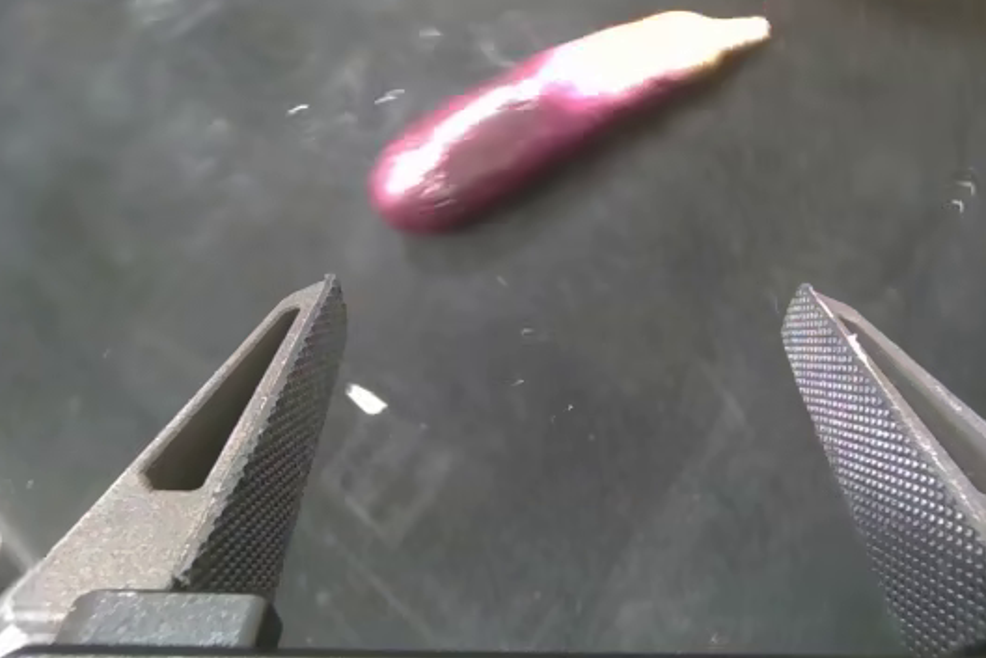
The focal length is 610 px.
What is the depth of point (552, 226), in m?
0.264
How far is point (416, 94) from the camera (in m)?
0.295
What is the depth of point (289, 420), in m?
0.104
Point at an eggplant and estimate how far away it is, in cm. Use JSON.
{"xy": [509, 127], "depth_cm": 23.9}
